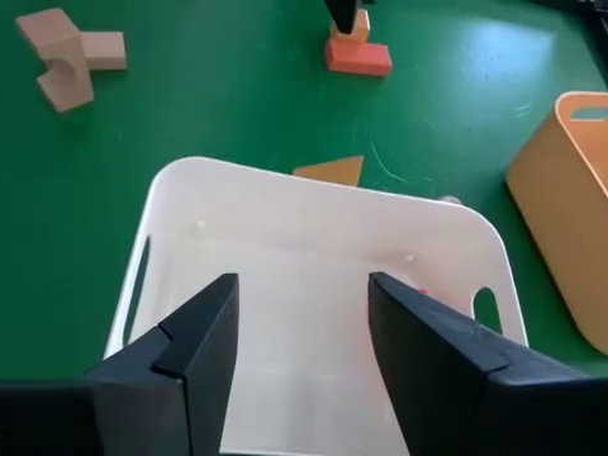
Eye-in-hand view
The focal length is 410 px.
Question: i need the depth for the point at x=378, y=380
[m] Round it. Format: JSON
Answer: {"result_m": 0.26}

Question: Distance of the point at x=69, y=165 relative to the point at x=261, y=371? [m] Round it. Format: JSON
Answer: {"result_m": 0.19}

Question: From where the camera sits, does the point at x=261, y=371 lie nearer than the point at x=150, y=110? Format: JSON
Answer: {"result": true}

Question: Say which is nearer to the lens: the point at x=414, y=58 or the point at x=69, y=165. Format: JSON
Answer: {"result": "point at x=69, y=165"}

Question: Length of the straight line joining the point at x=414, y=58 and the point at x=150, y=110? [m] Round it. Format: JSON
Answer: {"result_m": 0.27}

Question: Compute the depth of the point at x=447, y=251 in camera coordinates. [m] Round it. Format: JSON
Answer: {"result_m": 0.26}

